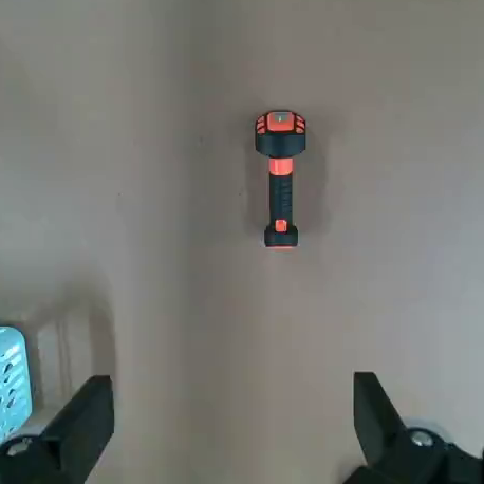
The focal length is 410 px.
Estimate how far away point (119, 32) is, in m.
0.60
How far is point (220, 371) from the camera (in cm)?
67.1
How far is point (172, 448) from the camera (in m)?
0.70
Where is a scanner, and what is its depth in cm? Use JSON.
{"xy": [279, 178], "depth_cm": 54.8}
